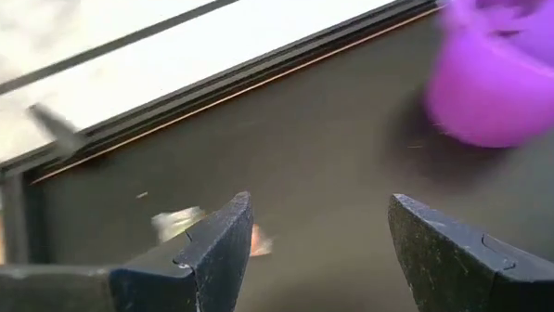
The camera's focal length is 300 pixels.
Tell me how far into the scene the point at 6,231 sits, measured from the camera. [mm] 264 mm.
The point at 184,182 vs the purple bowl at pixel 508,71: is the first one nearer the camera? No.
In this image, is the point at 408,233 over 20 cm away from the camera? No.
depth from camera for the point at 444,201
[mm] 264 mm.
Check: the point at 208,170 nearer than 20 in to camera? Yes.
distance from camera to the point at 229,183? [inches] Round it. 11 in.
